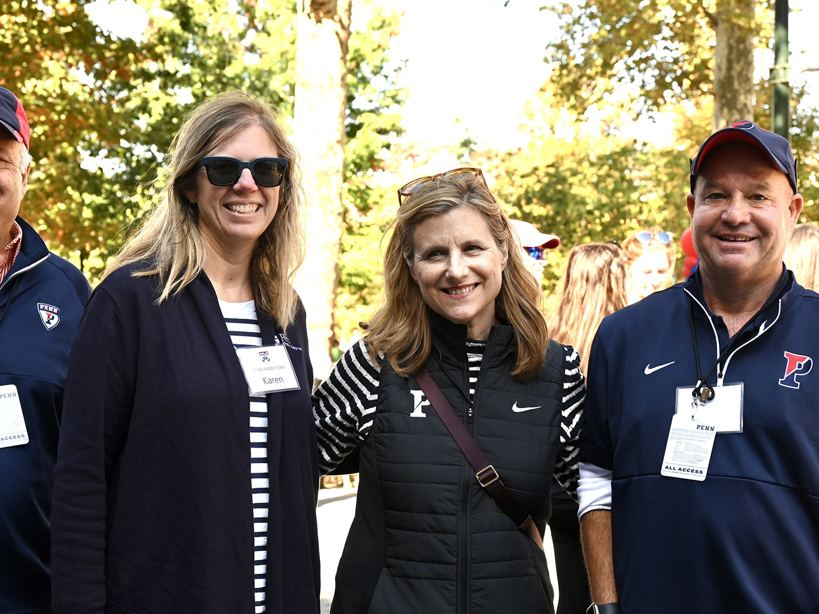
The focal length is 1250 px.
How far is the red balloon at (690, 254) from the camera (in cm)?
567.6
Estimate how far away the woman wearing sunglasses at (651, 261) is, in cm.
618.8
